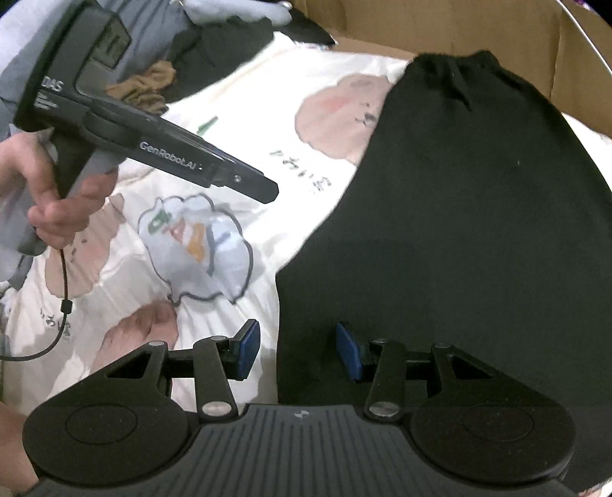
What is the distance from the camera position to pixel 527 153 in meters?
0.22

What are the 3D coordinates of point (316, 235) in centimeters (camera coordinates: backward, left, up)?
(-23.6, -1.0, 1.9)

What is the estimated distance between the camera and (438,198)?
21.8 cm

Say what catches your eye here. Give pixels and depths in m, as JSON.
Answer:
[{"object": "black garment", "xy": [478, 229], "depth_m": 0.196}]

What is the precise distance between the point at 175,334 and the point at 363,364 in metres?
0.21

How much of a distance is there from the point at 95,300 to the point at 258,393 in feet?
0.84

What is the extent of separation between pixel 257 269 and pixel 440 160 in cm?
19.7

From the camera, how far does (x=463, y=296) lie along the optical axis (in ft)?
0.57

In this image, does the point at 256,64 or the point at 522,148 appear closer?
the point at 522,148

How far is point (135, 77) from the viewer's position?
43.0 cm

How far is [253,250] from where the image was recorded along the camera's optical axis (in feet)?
0.81

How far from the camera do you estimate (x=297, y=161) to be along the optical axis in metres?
0.30

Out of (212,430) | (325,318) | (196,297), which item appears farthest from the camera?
(196,297)

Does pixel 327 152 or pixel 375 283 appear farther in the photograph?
pixel 327 152

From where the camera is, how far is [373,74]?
14.89 inches

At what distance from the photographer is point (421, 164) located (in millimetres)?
240

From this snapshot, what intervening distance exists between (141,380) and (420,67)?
0.46 metres

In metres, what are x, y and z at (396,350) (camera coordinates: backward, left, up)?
(-0.085, -0.030, -0.029)
